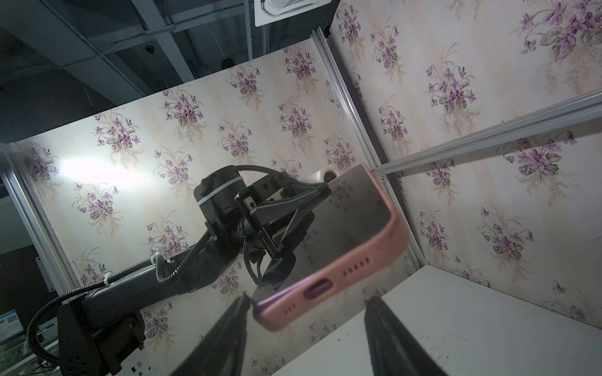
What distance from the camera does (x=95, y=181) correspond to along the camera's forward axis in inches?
25.58

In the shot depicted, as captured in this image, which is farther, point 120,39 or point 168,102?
point 120,39

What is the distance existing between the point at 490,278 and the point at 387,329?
2.408 ft

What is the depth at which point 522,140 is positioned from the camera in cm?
43.6

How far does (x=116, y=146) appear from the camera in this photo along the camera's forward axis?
2.191ft

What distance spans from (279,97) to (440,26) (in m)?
0.513

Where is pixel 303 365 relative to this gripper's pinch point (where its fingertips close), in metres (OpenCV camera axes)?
(-0.005, 0.457, 0.543)

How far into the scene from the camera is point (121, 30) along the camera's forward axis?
1998 millimetres

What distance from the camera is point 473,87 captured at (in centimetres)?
48.2

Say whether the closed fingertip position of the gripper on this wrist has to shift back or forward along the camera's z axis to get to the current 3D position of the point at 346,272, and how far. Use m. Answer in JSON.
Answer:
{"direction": "back", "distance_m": 0.021}

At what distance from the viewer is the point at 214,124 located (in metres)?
0.739

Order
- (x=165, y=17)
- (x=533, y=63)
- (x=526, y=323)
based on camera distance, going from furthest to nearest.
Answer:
(x=165, y=17)
(x=526, y=323)
(x=533, y=63)

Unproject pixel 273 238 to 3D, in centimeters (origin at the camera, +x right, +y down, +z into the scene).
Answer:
(-3.4, 5.3, 22.6)

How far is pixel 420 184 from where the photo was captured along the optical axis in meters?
0.746

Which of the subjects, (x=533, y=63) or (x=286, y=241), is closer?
(x=286, y=241)

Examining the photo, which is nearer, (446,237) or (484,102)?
(484,102)

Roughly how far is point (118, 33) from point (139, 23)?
0.213 metres

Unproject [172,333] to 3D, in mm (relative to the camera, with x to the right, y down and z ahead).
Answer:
(-421, 437, 666)

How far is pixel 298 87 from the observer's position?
81.5 cm

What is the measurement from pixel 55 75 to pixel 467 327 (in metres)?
3.590

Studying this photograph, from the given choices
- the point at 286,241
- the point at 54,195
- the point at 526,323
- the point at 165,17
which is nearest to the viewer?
the point at 286,241

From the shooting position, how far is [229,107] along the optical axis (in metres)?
0.753

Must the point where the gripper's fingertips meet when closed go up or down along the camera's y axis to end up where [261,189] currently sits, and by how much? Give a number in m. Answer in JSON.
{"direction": "up", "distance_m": 0.046}

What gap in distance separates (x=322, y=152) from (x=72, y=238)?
0.824 metres

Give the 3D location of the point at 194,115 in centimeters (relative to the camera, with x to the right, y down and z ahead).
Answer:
(-38.1, -22.8, 72.4)

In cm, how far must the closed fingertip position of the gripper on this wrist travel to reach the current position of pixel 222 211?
23.8

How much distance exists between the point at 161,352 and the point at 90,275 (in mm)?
302
